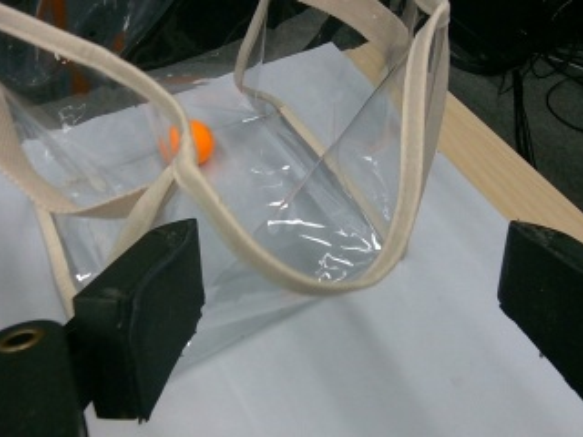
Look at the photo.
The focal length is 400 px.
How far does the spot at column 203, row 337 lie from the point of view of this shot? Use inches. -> Approximately 11.7 in.
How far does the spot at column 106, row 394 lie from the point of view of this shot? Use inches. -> Approximately 2.7 in.
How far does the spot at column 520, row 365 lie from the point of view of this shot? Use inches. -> Approximately 11.4 in.
